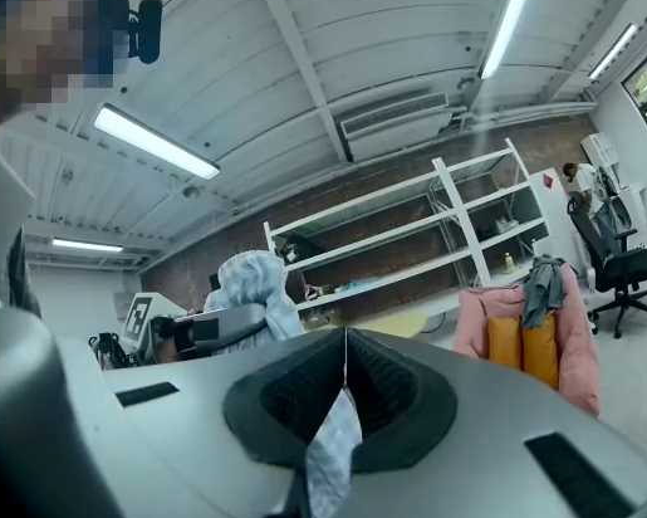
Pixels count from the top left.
[request] Is point (431,233) or is point (445,260) the farther one from the camera? Return JSON.
[reply] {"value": "point (431,233)"}
[request] Is point (339,307) or is point (312,301) the farther one from the camera? Return JSON.
[reply] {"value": "point (339,307)"}
[request] What's the distance to point (473,103) from the camera position, in m? Return JSON.
[reply] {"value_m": 1.50}
[request] Say the depth of point (254,152). I need it in m. Return JSON.
[reply] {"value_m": 2.11}
[request] Work out how far point (400,291) is from the camera's viewpoint. I need it in m. Return JSON.
[reply] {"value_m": 2.27}
[request] Find the distance between point (254,152) and point (312,301). I need it in m. Return JSON.
[reply] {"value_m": 1.90}
[request] Not the pixel distance, the real one: how far is point (431,233) from point (339,307), in m? Return JSON.
[reply] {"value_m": 1.55}
